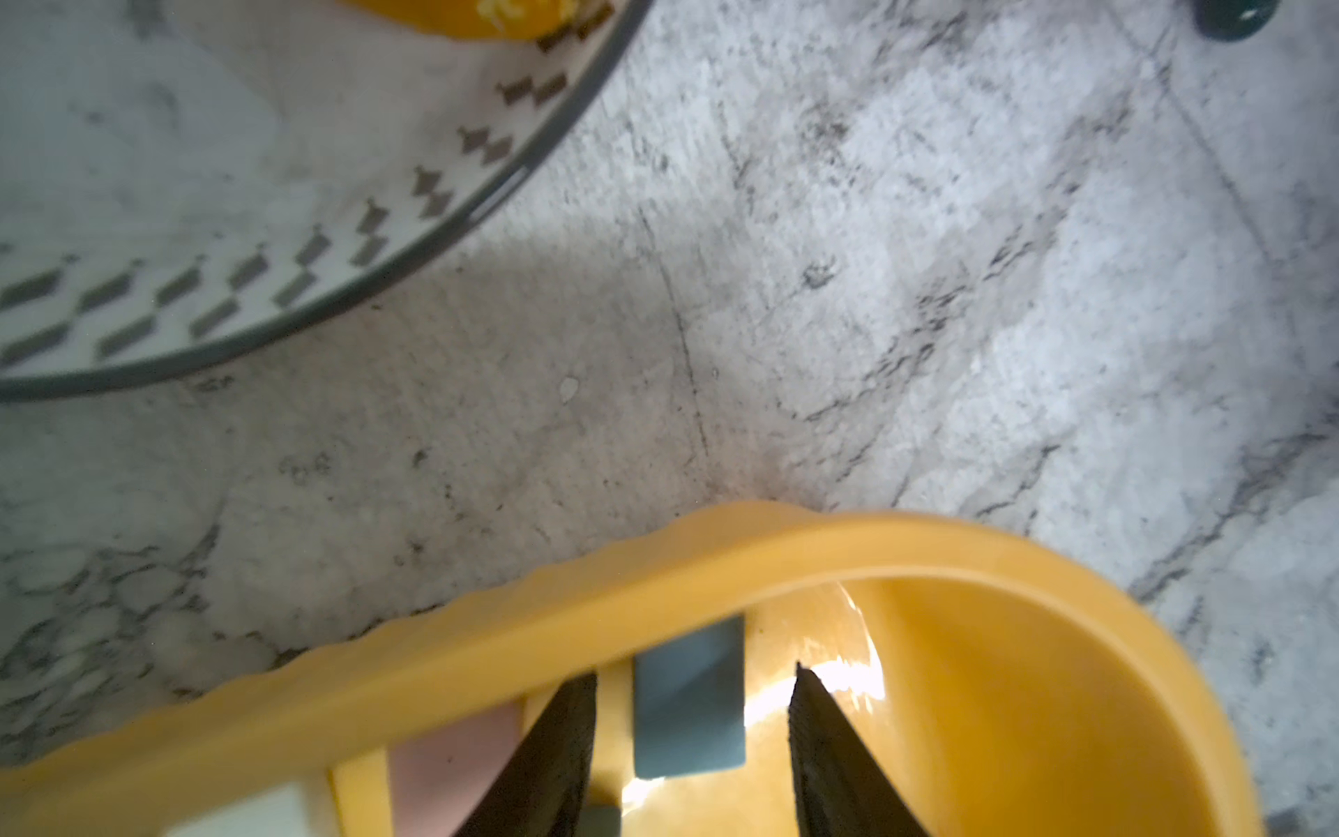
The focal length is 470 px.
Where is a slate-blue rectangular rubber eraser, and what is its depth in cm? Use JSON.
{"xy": [690, 672], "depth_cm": 9.6}
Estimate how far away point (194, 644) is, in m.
0.097
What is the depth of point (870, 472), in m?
0.110
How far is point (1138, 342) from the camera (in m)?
0.115
